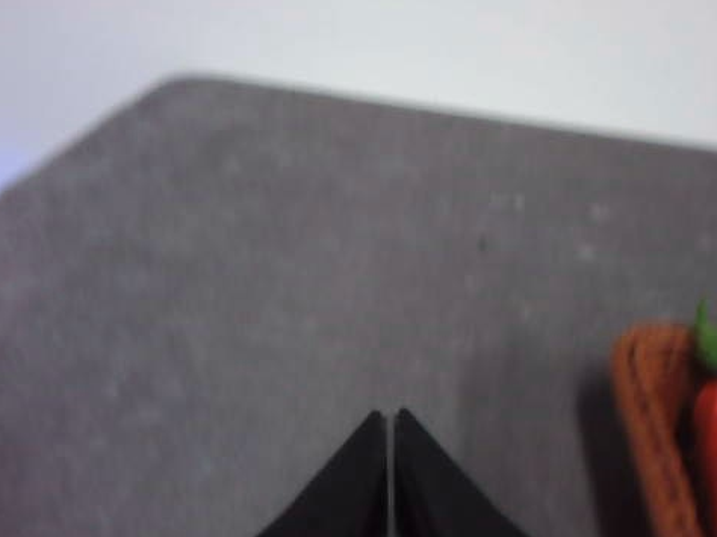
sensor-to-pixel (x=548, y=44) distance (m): 0.692
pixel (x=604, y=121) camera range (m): 0.724
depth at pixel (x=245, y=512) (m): 0.298
